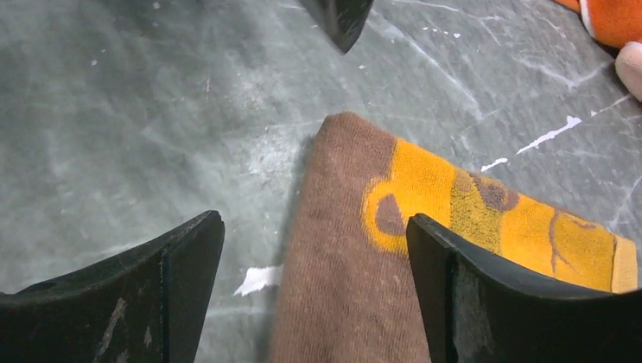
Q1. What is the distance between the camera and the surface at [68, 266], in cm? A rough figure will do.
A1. 15 centimetres from the camera.

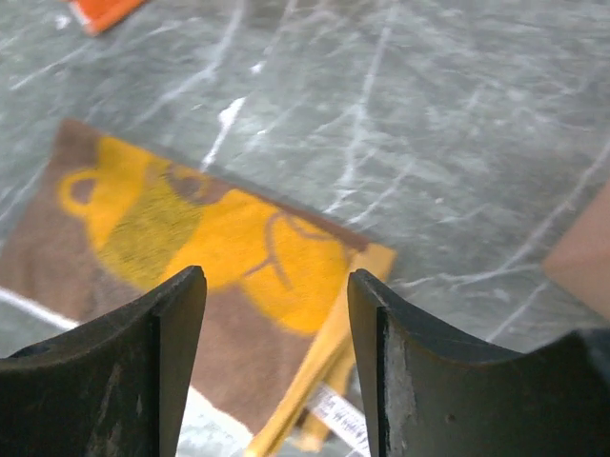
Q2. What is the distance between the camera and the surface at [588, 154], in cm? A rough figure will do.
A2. 23 centimetres from the camera.

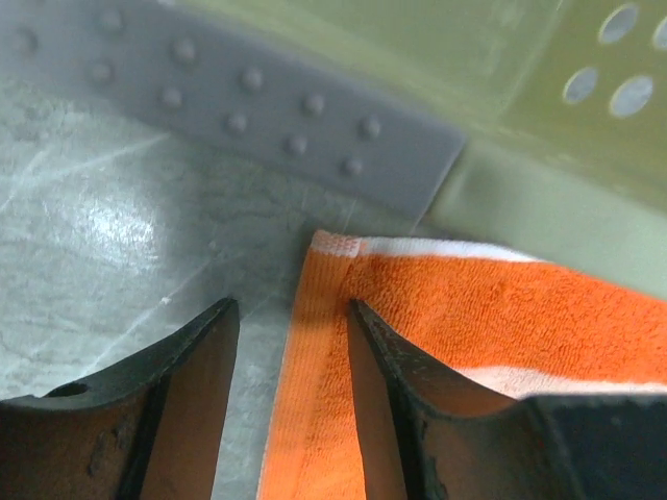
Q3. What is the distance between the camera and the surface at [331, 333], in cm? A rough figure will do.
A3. 16 centimetres from the camera.

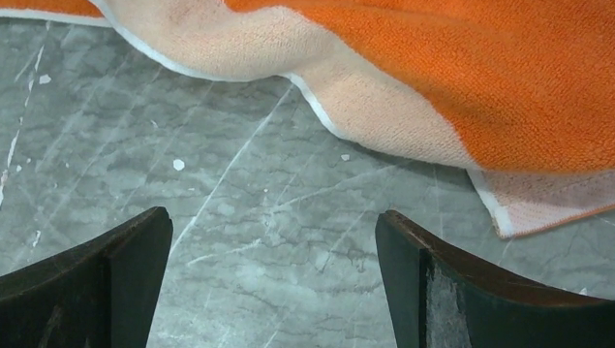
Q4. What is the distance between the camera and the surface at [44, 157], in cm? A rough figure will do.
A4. 26 centimetres from the camera.

